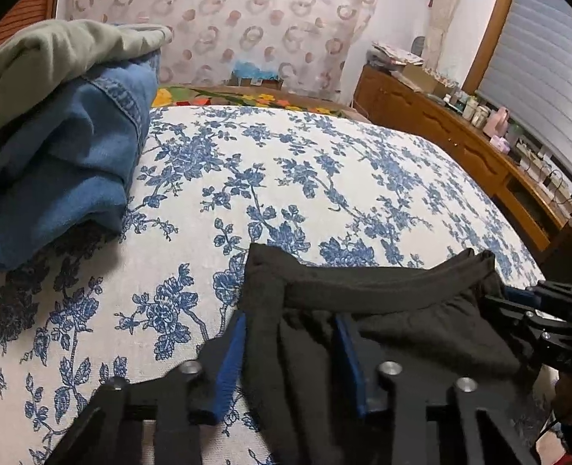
Compute the depth of the waistband at (x=381, y=287) in camera coordinates. Measure in millimeters. Just the number. Don't guess: give 'skip' if it isn't shown.
147
pants visible? Yes or no?
Yes
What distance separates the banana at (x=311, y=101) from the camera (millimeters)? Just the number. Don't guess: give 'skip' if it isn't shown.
skip
Depth estimate for the surface at (x=176, y=154), please. Measure in millimeters. Just the number.
220
